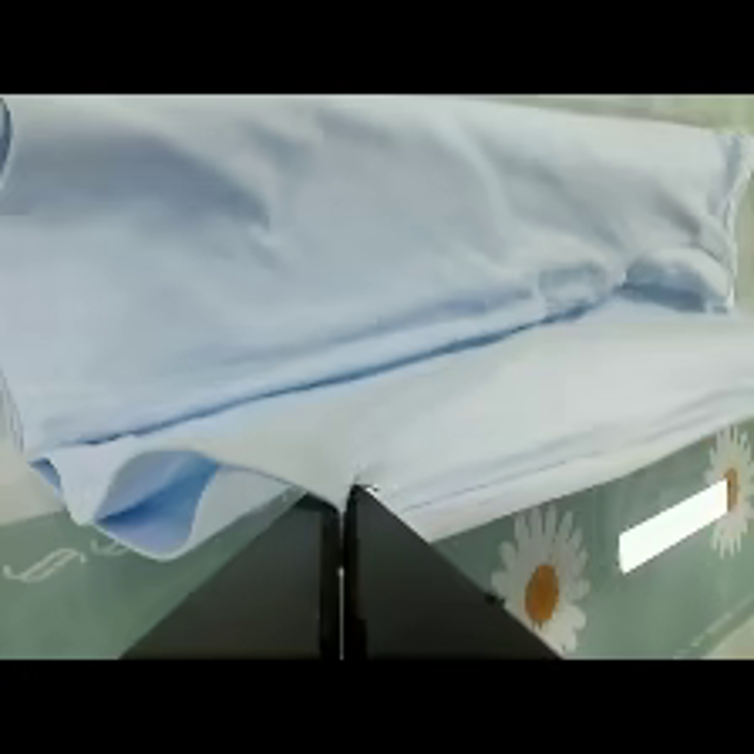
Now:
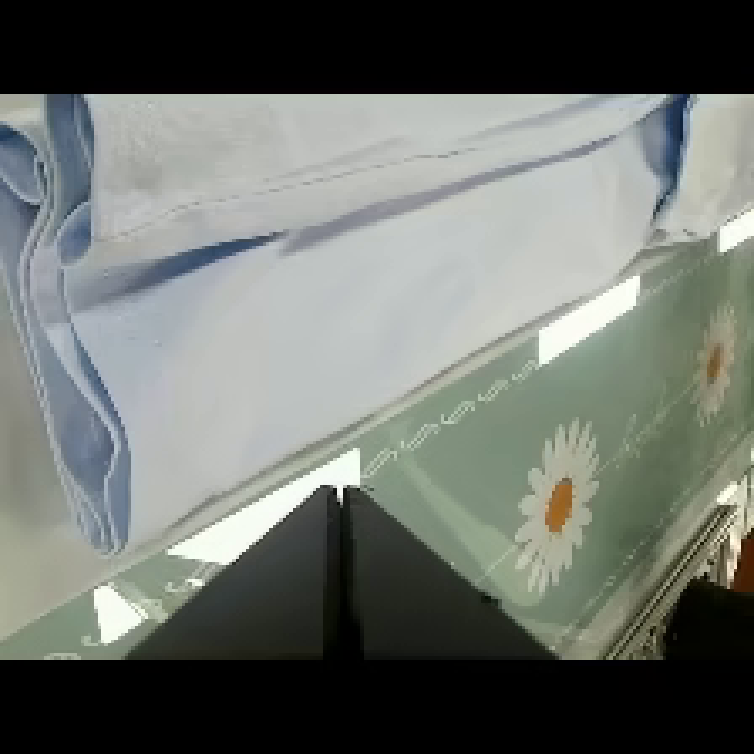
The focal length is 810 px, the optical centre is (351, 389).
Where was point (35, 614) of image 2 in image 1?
out of view
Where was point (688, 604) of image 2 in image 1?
out of view
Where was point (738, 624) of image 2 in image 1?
out of view
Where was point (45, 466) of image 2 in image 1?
out of view
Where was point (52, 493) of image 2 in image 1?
out of view
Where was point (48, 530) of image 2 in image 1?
out of view
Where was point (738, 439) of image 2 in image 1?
out of view
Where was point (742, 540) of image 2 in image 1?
out of view
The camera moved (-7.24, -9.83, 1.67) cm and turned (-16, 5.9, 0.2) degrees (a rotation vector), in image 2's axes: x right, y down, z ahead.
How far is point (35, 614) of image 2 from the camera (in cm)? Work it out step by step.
In image 1: out of view, so can't triangulate
Estimated depth ≈ 25.7 cm
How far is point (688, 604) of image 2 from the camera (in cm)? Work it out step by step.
In image 1: out of view, so can't triangulate
Estimated depth ≈ 75.0 cm
